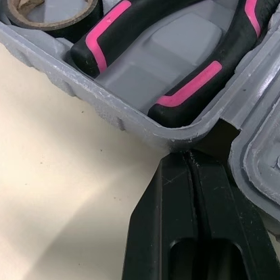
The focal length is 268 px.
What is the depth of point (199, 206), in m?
0.07
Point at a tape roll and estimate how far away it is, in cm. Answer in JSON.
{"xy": [86, 8], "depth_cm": 11.5}
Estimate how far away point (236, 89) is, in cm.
9.4
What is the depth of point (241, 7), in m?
0.11
